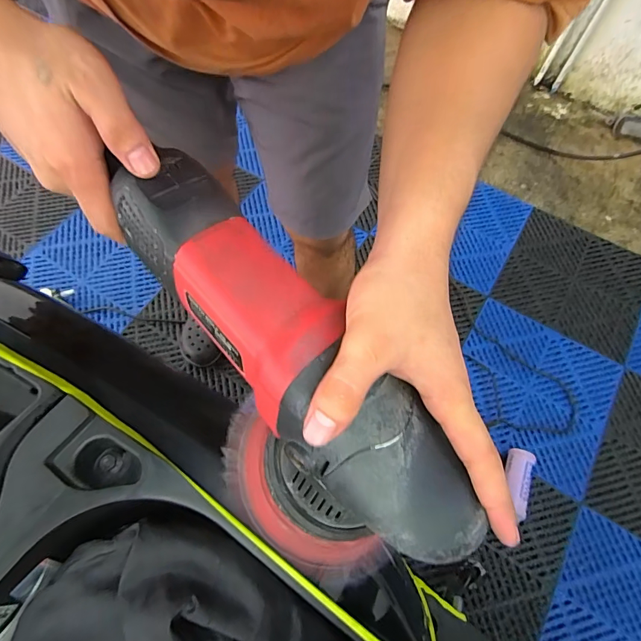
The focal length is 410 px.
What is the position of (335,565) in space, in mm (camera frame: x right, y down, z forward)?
(11, 181, 301)

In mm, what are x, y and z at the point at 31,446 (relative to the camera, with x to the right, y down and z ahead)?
(-195, 85, 275)

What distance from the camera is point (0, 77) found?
227 mm

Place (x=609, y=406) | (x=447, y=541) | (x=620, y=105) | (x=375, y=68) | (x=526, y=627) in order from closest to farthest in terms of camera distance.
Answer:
(x=447, y=541), (x=375, y=68), (x=526, y=627), (x=609, y=406), (x=620, y=105)

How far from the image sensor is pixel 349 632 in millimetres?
283

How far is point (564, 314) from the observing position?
113.3cm

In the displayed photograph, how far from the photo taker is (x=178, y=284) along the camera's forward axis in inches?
9.76

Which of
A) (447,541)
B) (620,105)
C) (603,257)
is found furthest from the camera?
(620,105)

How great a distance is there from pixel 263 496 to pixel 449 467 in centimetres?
13.9

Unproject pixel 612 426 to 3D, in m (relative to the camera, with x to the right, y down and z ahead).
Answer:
(0.724, 0.263, 1.007)

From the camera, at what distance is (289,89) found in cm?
48.3

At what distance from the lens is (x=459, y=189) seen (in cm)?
23.9

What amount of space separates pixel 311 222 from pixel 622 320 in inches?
39.90

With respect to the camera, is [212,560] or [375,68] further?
[375,68]

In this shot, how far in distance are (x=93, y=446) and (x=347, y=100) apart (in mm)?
447

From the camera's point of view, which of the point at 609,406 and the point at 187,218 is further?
the point at 609,406

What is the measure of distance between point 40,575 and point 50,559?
0.011m

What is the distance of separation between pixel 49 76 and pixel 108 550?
27.9 centimetres

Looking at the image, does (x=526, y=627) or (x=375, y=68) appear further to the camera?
(x=526, y=627)

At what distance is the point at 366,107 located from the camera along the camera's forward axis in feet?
1.670

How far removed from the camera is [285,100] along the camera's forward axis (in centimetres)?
48.7

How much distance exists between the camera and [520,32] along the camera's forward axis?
0.830 ft

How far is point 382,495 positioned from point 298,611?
13.3cm
